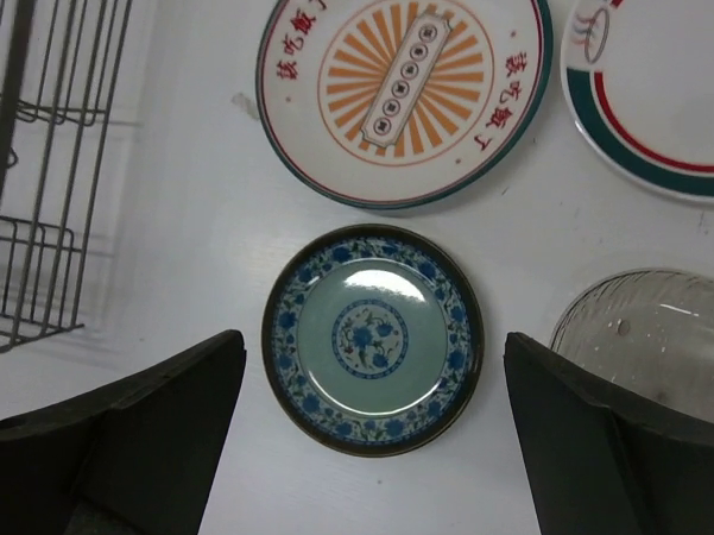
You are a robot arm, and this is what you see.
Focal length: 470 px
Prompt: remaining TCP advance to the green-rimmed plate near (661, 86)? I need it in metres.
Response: 0.193 metres

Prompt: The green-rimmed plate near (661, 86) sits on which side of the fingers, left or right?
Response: right

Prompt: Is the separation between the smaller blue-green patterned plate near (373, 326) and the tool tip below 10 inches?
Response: yes

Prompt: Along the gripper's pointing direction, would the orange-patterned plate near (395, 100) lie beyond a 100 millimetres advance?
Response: yes

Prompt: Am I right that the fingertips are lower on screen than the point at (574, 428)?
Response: no

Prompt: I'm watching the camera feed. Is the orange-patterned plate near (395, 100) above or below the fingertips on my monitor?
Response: above

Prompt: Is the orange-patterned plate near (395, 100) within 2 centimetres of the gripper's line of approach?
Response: no

